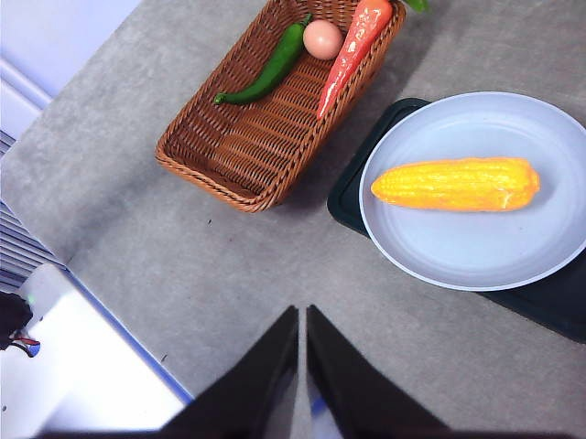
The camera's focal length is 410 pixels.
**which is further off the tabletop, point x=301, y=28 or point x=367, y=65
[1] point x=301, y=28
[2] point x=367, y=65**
2

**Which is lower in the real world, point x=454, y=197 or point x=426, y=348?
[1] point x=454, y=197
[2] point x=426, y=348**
2

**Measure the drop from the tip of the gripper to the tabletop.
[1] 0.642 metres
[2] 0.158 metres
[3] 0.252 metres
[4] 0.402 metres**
3

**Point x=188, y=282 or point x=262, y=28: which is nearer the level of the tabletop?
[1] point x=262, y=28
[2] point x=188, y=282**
2

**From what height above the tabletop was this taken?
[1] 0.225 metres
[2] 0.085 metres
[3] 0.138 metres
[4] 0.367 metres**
4

